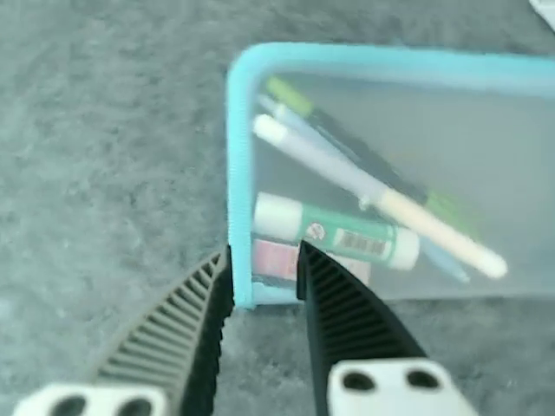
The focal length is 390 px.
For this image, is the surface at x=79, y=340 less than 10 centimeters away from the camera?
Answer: no
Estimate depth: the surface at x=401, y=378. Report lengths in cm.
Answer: roughly 7.5 centimeters
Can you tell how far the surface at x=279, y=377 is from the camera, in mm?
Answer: roughly 195 millimeters
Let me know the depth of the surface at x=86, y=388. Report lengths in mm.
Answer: roughly 74 millimeters
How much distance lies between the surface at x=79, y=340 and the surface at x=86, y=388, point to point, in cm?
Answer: roughly 13.2 centimeters
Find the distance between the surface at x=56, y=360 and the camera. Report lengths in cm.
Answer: roughly 18.8 centimeters
